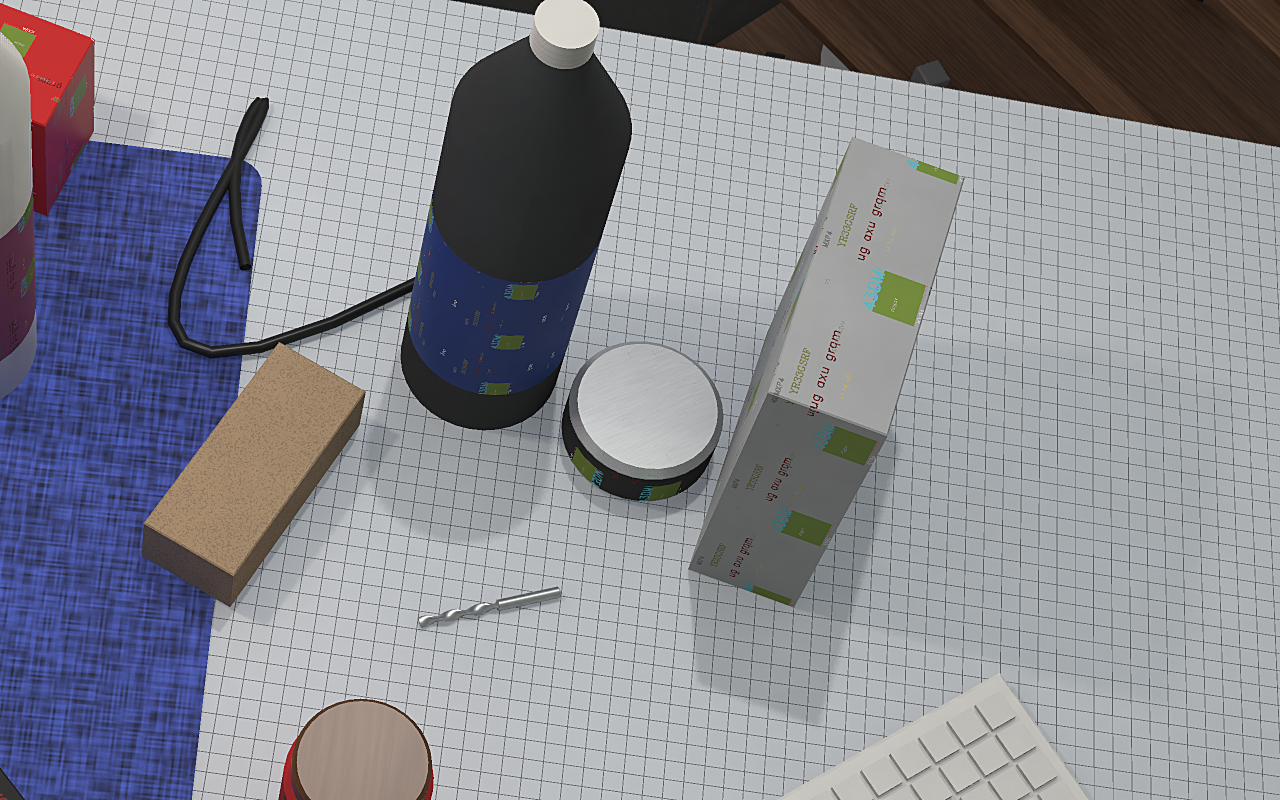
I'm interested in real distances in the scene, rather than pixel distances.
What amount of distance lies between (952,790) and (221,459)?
1.362 feet

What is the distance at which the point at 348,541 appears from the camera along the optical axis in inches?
56.03

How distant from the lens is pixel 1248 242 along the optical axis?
64.04 inches

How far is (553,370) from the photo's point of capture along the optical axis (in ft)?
4.751

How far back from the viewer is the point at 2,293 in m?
1.337

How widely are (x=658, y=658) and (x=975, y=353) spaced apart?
0.911ft

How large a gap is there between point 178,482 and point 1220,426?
60.0 cm

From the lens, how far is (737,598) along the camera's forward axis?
144.8 centimetres

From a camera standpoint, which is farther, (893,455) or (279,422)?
(893,455)

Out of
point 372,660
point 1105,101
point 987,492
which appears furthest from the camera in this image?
point 1105,101

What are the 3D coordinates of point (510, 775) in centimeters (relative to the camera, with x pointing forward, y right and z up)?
(137.6, -6.6, -19.2)

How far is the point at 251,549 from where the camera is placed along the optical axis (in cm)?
136.6

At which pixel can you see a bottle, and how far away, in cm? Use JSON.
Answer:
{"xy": [515, 222], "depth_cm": 129.1}

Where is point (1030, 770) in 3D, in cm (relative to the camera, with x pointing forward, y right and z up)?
(141.1, 20.4, -19.4)

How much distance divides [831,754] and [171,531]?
1.185ft

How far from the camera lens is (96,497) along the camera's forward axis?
1.407 meters

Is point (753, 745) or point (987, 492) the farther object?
point (987, 492)

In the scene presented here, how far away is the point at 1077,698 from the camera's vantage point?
1.456 m
